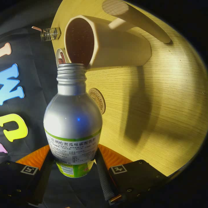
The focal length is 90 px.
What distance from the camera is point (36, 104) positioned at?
1.903 ft

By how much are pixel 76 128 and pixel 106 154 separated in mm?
69

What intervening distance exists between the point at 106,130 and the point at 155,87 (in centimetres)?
22.5

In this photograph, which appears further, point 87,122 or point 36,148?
point 36,148

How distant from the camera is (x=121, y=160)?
0.094 metres

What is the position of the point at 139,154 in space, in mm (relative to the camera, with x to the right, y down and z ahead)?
(99, 135, 189)

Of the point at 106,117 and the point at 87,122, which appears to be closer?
the point at 87,122

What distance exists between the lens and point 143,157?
0.582 ft

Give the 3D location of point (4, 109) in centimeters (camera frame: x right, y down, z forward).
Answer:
(-75.2, 3.7, 42.8)

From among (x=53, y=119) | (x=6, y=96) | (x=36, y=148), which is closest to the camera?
(x=53, y=119)

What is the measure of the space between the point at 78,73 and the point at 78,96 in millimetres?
24

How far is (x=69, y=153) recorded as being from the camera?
81mm

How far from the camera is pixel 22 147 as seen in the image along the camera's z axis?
0.530m

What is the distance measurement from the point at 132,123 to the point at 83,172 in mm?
145

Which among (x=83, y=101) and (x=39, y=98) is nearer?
(x=83, y=101)

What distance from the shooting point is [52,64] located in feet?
1.958

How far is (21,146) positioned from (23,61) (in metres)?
0.872

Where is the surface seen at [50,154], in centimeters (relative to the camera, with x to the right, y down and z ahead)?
(-6.9, 8.3, 9.9)

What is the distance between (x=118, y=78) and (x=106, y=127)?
18.2cm

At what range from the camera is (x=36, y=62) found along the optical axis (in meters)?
0.525

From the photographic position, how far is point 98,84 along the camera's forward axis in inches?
10.28

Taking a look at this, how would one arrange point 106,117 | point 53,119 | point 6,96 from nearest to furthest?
point 53,119 → point 106,117 → point 6,96

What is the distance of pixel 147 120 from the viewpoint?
163 mm
